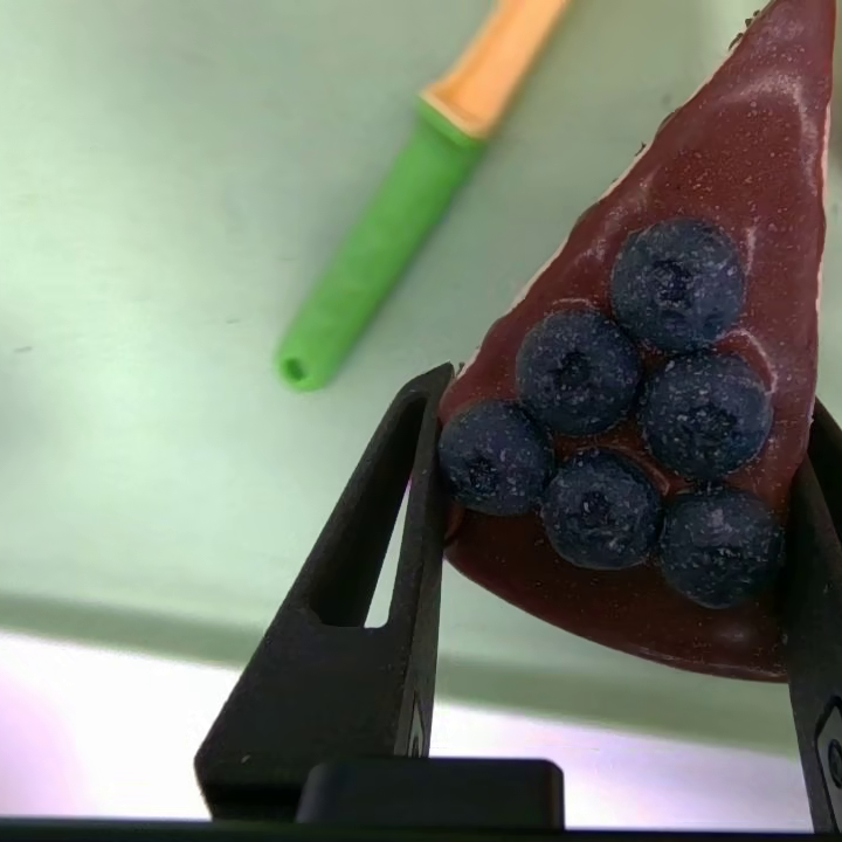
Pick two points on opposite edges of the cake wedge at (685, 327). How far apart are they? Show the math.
Actual size ~ 4.4 cm
Opposite edges: (511, 309), (817, 342)
Size in the image = sqrt((817 - 511)**2 + (342 - 309)**2) = 308 px
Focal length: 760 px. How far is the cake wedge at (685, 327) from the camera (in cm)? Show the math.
Depth = focal length * actual size / size in the image = 760 * 4.4 / 308 = 10.9 cm
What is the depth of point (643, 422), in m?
0.107
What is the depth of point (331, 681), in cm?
8.0
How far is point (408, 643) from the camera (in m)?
0.085
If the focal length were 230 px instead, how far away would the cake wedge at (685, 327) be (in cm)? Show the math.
Depth = focal length * actual size / size in the image = 230 * 4.4 / 308 = 3.3 cm
